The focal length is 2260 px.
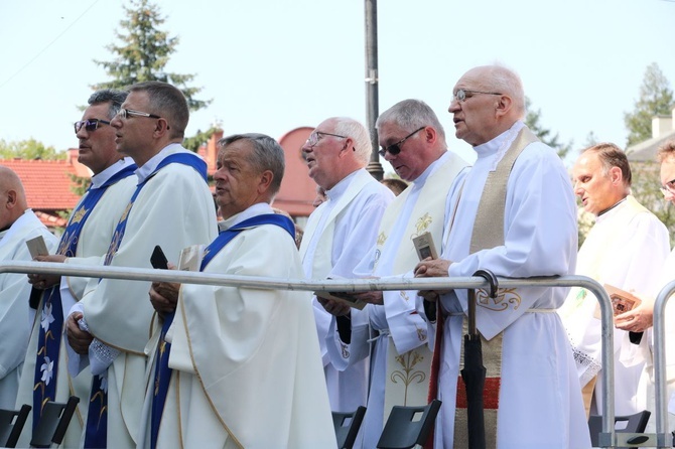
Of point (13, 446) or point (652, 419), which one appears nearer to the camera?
point (13, 446)

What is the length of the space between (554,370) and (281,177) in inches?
70.5

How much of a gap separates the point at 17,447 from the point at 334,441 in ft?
9.74

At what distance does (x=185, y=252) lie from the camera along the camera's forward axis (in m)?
10.4

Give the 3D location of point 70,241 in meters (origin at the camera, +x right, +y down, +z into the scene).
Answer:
(-1.56, 0.10, 13.18)

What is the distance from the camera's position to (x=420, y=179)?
13.4 m

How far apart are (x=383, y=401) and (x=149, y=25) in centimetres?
5838

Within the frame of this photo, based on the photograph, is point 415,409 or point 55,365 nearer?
point 415,409

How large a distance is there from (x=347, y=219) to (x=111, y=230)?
211cm

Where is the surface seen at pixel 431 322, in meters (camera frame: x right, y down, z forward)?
(0.45, 0.47, 10.90)

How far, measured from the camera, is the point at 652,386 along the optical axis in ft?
44.4

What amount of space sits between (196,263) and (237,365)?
0.88 metres

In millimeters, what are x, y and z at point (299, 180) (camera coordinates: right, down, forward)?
(-901, -1046, 53875)

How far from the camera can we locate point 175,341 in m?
9.76

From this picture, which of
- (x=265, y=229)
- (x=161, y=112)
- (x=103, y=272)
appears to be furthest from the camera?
(x=161, y=112)

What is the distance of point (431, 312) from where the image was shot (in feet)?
35.2

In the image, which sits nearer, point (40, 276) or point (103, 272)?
point (103, 272)

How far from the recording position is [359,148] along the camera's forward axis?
15.0 metres

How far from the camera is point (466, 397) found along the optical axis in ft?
32.1

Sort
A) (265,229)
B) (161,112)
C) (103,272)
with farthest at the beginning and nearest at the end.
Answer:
(161,112) > (265,229) > (103,272)

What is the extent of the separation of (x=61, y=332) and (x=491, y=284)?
393cm

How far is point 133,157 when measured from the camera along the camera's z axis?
12.5 meters

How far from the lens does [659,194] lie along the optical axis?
67.5 metres
